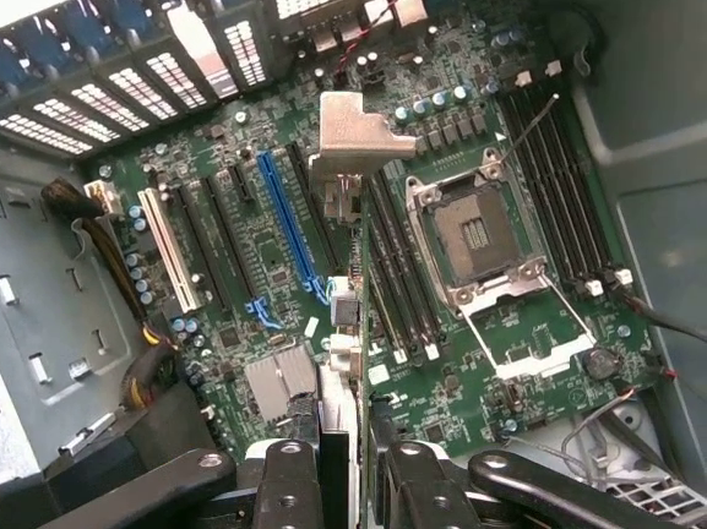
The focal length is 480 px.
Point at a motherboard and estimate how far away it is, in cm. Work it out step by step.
Pixel: (482, 235)
Edges: (300, 58), (453, 455)
Size in the image = sqrt((453 - 300)^2 + (455 - 58)^2) = 425 px
Physical size: about 29.3 cm
Depth = focal length * physical size / size in the image = 480 * 29.3 / 425 = 33.1 cm
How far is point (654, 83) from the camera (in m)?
0.256
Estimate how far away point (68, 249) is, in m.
0.281
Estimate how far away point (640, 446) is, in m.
0.346
